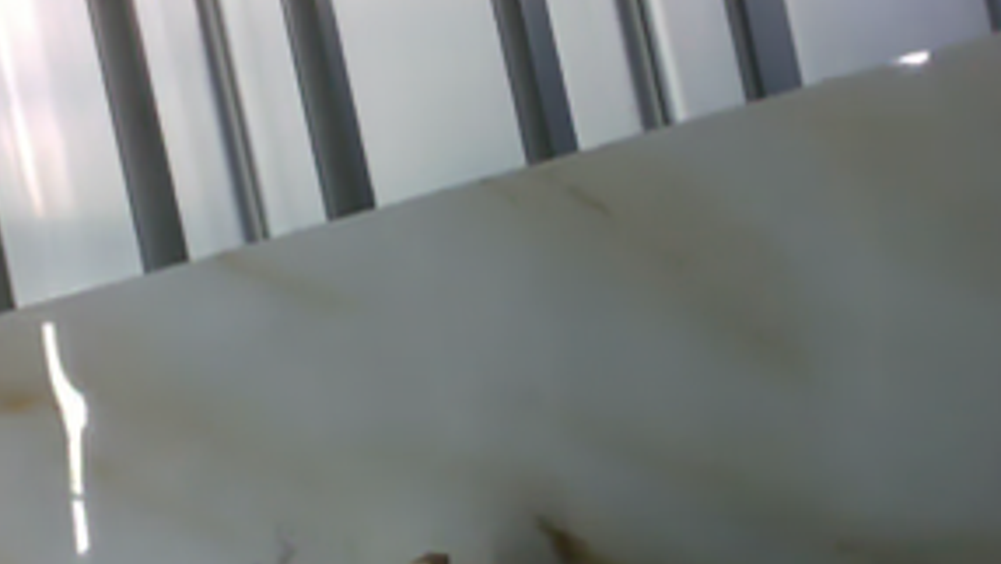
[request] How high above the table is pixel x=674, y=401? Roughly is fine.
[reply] 0 mm
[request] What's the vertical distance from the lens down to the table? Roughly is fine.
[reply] 263 mm
